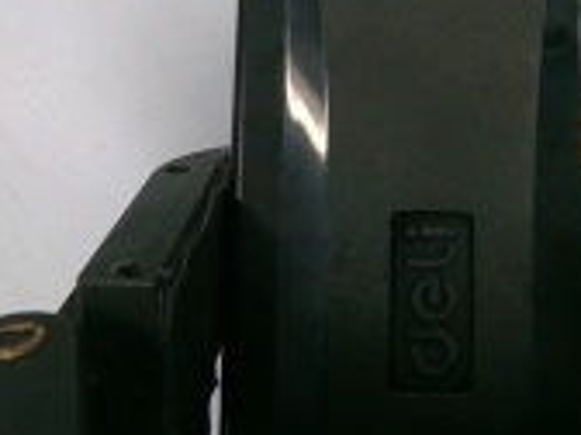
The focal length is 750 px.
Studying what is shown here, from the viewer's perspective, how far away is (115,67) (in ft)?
0.513

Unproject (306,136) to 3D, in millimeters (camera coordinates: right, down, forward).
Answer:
(2, -9, 79)

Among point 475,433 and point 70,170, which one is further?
point 70,170

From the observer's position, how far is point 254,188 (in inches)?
3.13

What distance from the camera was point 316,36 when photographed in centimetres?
8.1

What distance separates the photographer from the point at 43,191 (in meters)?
0.153

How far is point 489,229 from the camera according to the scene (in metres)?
0.076

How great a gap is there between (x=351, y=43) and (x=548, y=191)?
1.03 inches

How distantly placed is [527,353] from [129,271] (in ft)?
0.128

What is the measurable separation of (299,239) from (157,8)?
9.7 cm

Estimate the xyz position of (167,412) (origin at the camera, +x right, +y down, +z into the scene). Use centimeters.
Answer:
(-1.0, 1.7, 6.7)

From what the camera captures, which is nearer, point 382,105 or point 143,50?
point 382,105

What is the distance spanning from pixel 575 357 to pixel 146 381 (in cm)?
4.1

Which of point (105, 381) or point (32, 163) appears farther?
point (32, 163)

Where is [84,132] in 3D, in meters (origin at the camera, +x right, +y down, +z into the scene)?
(-0.041, -0.017, 0.154)

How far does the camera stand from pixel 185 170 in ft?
0.291

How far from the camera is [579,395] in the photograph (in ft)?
0.241

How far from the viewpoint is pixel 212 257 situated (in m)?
0.077

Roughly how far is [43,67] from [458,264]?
4.44 inches

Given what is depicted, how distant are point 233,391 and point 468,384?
2.3 cm

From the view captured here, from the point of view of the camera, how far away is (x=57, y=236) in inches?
5.94
